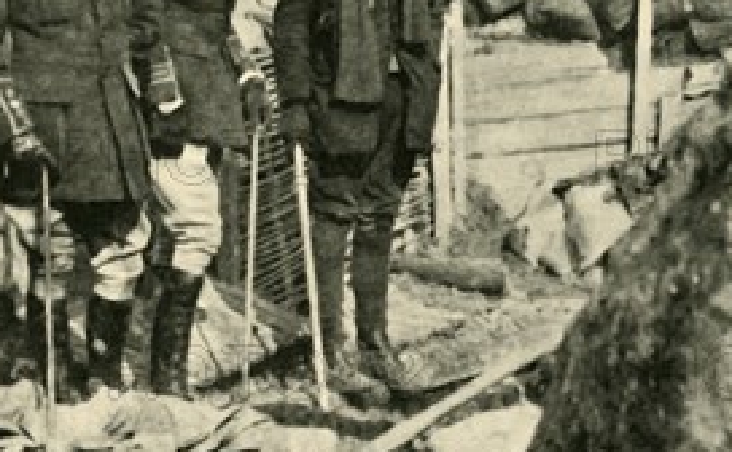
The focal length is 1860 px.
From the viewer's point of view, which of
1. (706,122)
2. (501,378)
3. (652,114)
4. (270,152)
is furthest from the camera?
(652,114)

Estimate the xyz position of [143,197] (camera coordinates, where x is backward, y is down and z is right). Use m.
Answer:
(-7.34, -0.11, -0.88)

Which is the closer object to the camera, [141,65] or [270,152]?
[141,65]

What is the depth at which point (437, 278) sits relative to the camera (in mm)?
11201

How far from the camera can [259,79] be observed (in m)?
7.82

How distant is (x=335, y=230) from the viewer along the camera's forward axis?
8290mm

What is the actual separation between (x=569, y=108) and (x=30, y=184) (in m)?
6.24

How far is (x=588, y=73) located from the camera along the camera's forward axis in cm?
1278

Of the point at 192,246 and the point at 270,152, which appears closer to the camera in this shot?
the point at 192,246

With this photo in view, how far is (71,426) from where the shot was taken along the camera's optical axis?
6678 millimetres

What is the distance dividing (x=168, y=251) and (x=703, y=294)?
480cm

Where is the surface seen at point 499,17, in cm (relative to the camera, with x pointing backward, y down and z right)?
(-1316, -147, 94)

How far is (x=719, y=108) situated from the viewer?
10.2ft

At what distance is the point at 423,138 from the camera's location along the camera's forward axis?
8.21 m

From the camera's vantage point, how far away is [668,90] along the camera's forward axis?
12.7 meters

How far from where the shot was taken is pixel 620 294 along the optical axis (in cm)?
316

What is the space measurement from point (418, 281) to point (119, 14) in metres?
4.21

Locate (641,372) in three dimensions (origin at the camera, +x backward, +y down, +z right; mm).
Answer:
(-3056, 239, 450)

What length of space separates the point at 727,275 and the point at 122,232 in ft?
15.5

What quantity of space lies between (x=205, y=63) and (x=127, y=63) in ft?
1.17

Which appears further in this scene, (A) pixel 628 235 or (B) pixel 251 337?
(B) pixel 251 337

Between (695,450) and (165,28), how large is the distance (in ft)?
16.5

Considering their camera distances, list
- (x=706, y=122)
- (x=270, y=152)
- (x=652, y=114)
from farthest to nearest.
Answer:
(x=652, y=114), (x=270, y=152), (x=706, y=122)
